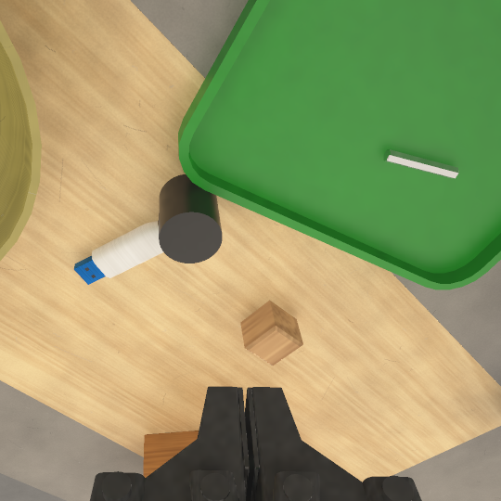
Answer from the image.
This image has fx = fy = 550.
(1) Which is more near to the fingers, the driver bit or the cylinder?
Solution: The answer is the cylinder.
(2) Right or left: which way to slide the gripper toward the tray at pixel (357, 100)?
Solution: Right, judging by the image.
(3) Want to know: the spot at pixel (410, 440) or the USB stick, nearer the gripper tips?
Solution: That would be the USB stick.
(4) What distance lies between the block @ (271, 333) and the tips of the gripper? I need it in cm.
Solution: roughly 17.3 cm
(5) Quick one: lateral offset from the jaws to the spot at pixel (112, 385)? I need it in cm.
Solution: For the spot at pixel (112, 385): 5.7 cm left.
(6) How far is it, along the gripper's heading, from the fingertips to the tray? I need it in cm.
Solution: Looks like 15.1 cm.
